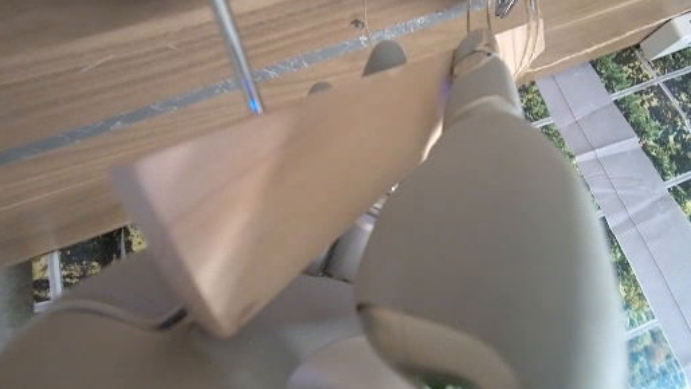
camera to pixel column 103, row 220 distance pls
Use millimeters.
510 millimeters.
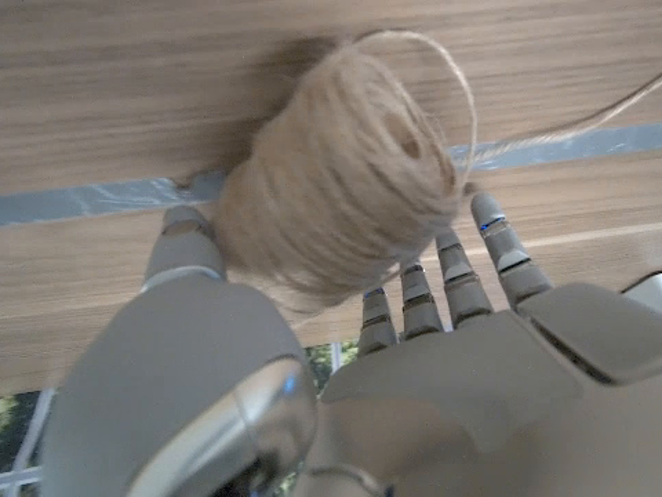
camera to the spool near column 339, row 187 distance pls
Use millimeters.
88 millimeters.
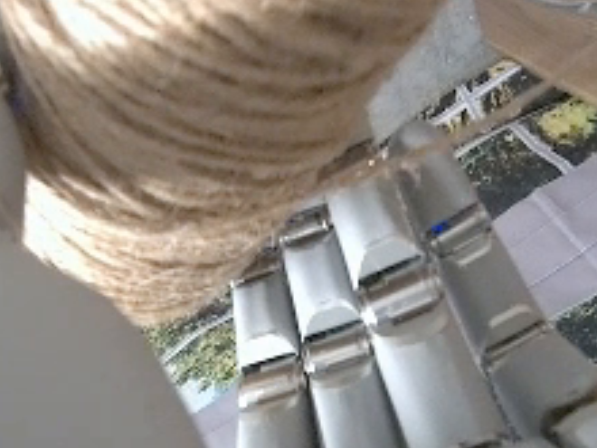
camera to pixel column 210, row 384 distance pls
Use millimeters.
759 millimeters.
